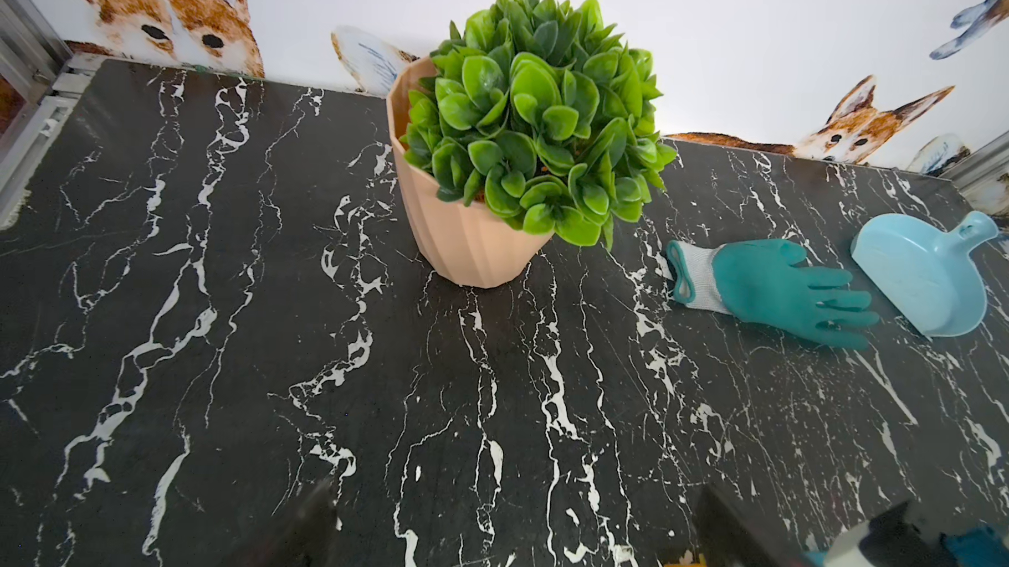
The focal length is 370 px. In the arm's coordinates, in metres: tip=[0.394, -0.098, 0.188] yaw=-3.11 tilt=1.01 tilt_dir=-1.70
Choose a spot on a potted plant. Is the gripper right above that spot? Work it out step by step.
Potted plant: pixel (519, 142)
Going straight down, the gripper lands at: (456, 515)
Error right in the picture ≈ 0.002 m
Error up in the picture ≈ 0.141 m
Picture right, in the arm's axes = (cos(yaw), sin(yaw)) = (cos(-3.11), sin(-3.11)) = (-1.000, -0.032)
Picture up, in the arm's axes = (-sin(yaw), cos(yaw)) = (0.032, -1.000)
Move = error right × picture right + error up × picture up = 0.002 × (-1.000, -0.032) + 0.141 × (0.032, -1.000) = (0.003, -0.141) m
Goal = tip + move = (0.394, -0.098) + (0.003, -0.141) = (0.397, -0.239) m
Distance to move = √(0.003² + (-0.141)²) = 0.141 m
Lined up (within 0.02 m)? 0.141 ≥ 0.02, so no
